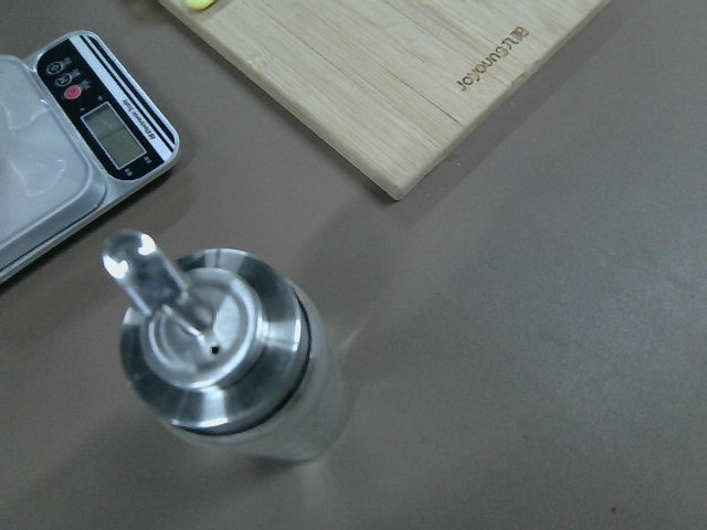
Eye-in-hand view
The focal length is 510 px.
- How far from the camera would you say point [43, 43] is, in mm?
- I'd say 404 mm.
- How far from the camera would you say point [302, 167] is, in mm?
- I'd say 350 mm.
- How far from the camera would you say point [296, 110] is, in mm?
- I'd say 354 mm.
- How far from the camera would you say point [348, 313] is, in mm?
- I'd say 312 mm.
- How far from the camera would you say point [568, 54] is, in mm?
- I'd say 371 mm.
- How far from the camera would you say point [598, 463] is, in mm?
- I'd say 276 mm.
